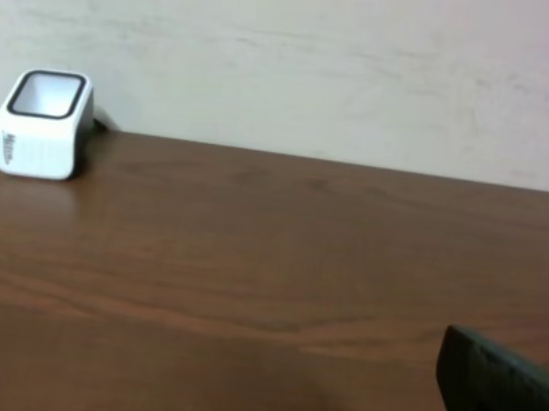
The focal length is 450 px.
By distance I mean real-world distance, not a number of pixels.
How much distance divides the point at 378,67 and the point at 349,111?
6.2 cm

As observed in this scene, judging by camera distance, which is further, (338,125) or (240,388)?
(338,125)

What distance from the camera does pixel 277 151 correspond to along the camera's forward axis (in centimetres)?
62.1

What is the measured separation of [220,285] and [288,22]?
34.0 centimetres

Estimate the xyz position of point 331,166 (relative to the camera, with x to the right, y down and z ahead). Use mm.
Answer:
(73, -52, 613)

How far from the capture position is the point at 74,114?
17.59 inches

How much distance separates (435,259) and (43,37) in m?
0.53

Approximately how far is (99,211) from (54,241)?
6.3 cm

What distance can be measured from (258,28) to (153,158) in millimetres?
203

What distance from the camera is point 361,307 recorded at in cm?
37.7

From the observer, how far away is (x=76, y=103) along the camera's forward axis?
0.46 m

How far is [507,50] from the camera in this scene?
573mm

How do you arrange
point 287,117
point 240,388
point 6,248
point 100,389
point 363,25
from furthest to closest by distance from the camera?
point 287,117, point 363,25, point 6,248, point 240,388, point 100,389

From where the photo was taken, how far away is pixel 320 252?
1.425 feet

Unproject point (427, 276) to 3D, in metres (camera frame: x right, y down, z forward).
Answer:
(0.139, 0.065, 0.435)

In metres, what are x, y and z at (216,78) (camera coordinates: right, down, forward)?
(-0.076, -0.163, 0.569)

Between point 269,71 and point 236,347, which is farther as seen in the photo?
point 269,71

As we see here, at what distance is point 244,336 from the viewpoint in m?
0.32

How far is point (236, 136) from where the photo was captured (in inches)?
23.93

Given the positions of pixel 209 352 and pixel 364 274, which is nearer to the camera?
pixel 209 352

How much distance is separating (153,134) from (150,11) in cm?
15.9

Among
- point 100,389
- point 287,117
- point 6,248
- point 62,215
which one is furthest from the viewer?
point 287,117

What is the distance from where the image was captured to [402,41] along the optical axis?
560 millimetres
